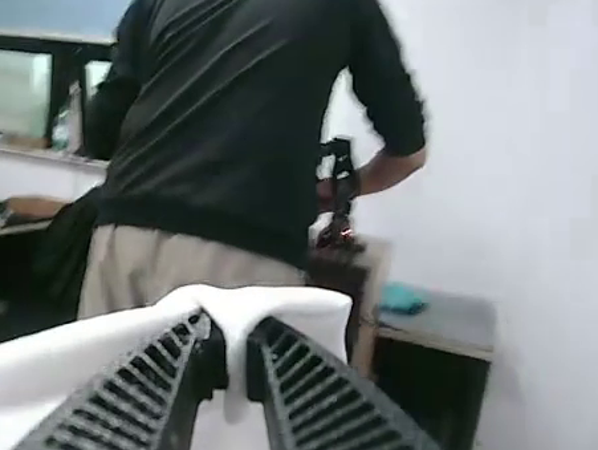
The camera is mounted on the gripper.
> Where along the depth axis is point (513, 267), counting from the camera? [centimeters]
205.6
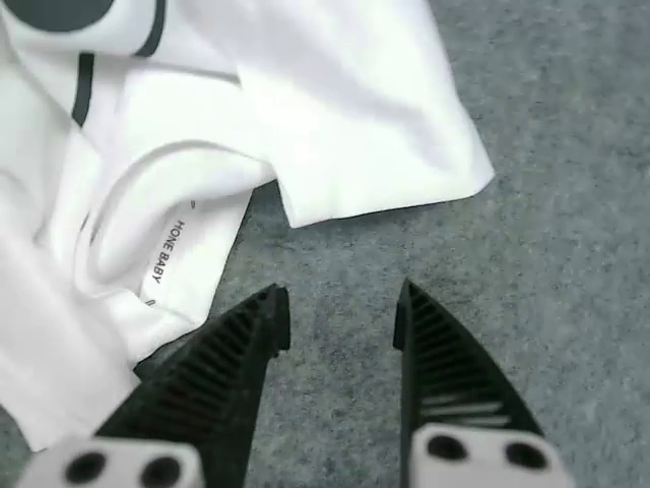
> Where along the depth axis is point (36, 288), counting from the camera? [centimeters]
17.2
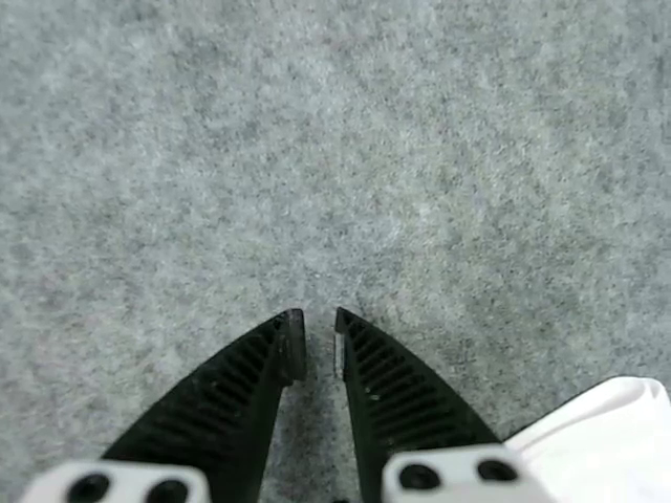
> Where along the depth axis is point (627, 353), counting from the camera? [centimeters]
15.1
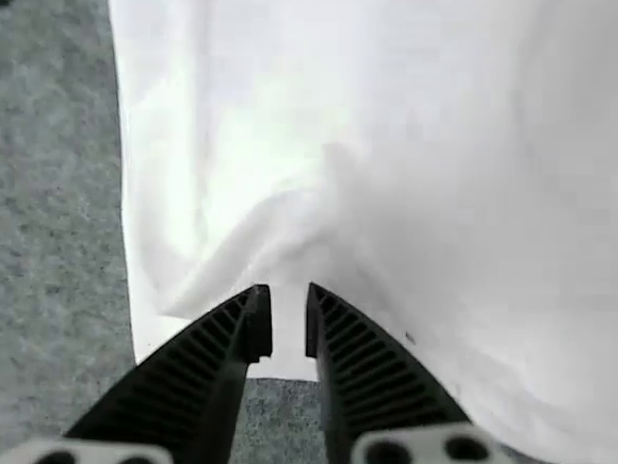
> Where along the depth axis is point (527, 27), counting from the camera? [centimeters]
12.4
